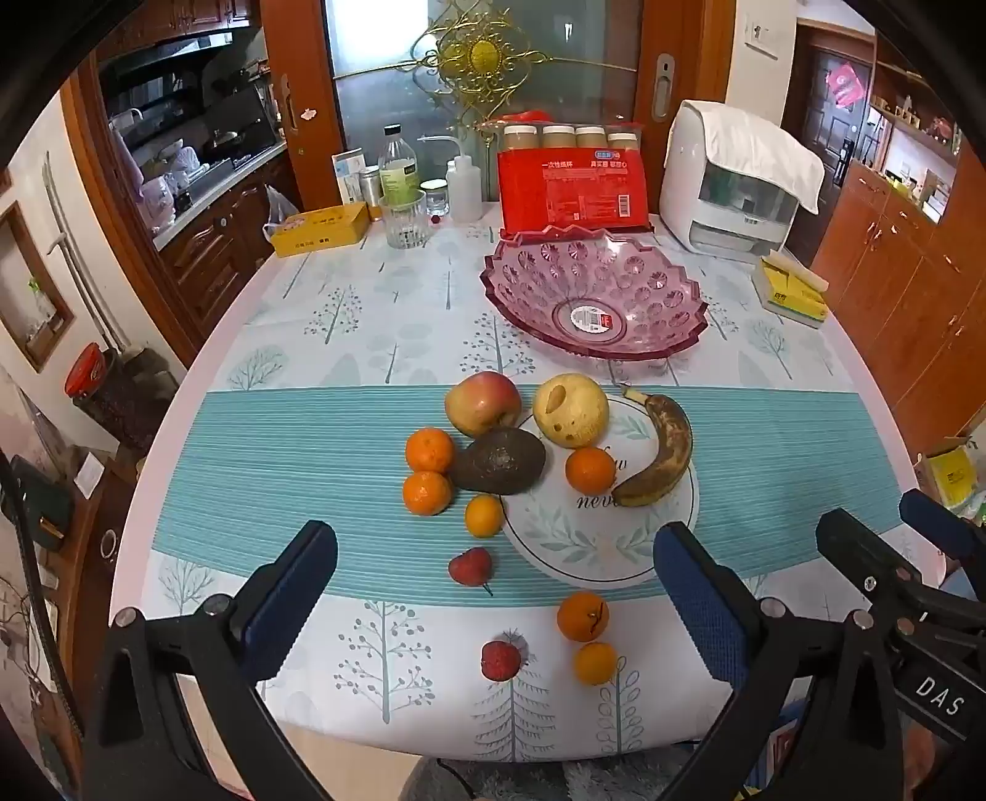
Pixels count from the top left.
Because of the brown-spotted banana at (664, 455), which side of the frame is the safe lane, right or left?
left

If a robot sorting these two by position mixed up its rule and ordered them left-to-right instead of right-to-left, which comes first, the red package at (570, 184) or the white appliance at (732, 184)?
the red package

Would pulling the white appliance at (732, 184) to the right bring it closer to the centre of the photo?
no

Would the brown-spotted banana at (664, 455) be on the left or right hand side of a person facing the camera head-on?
left

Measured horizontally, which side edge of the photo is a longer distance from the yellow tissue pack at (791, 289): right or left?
left

